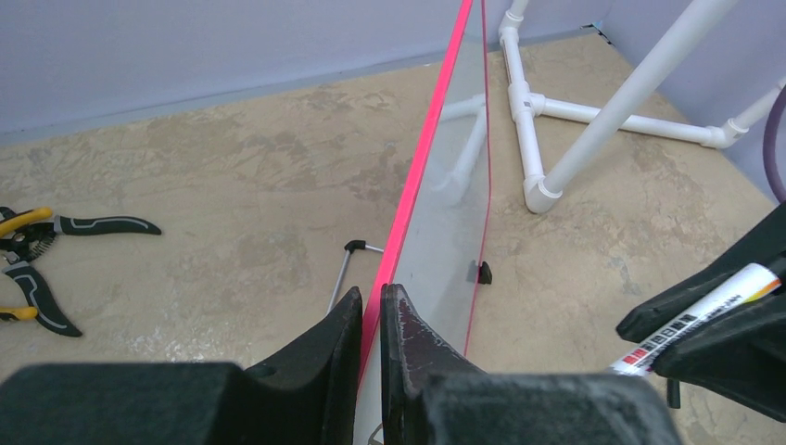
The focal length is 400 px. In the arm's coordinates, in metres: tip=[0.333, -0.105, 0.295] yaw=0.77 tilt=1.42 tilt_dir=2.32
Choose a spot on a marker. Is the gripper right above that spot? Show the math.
Marker: at (754, 282)
Going straight down, the gripper lands at: (346, 409)
Offset right in the image: about 0.132 m
Offset up in the image: about -0.001 m
Image right, in the arm's axes = (cos(yaw), sin(yaw)) = (cos(0.77), sin(0.77)) = (0.718, 0.696)
Image up, in the arm's axes = (-sin(yaw), cos(yaw)) = (-0.696, 0.718)
Move = offset right * image right + offset up * image up = 0.132 * (0.718, 0.696) + (-0.001) * (-0.696, 0.718) = (0.095, 0.091) m
Goal = tip + move = (0.333, -0.105) + (0.095, 0.091) = (0.428, -0.014) m
Length of the move = sqrt(0.095^2 + 0.091^2) = 0.132 m
Lined up (within 0.02 m)? 0.132 >= 0.02, so no
